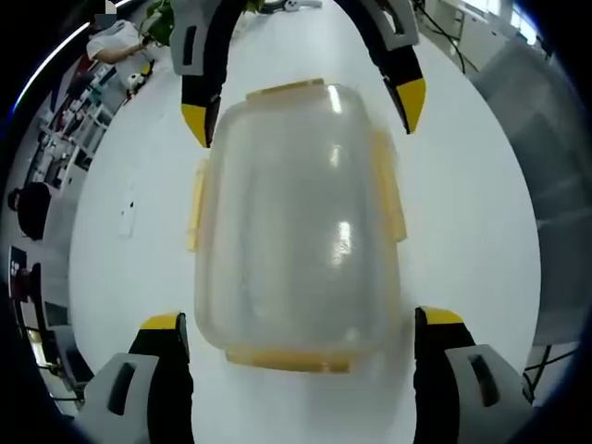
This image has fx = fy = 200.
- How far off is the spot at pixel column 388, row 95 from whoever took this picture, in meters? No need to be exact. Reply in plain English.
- The depth of the spot at pixel column 388, row 95 is 0.19 m.
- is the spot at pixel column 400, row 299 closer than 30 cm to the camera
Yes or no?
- Yes.
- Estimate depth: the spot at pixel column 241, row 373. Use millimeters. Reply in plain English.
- The camera is separated from the spot at pixel column 241, row 373 by 139 mm.
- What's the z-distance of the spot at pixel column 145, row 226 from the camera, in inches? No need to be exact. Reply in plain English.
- Measured from the camera, the spot at pixel column 145, row 226 is 8 in away.
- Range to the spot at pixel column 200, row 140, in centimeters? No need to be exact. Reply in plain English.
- The spot at pixel column 200, row 140 appears at a camera distance of 13 cm.
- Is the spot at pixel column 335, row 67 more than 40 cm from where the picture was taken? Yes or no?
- No.
